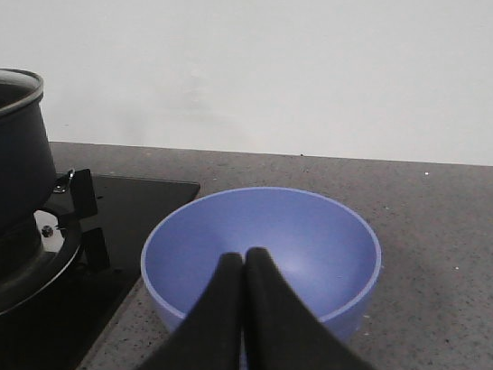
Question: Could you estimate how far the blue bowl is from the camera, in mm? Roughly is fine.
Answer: 327

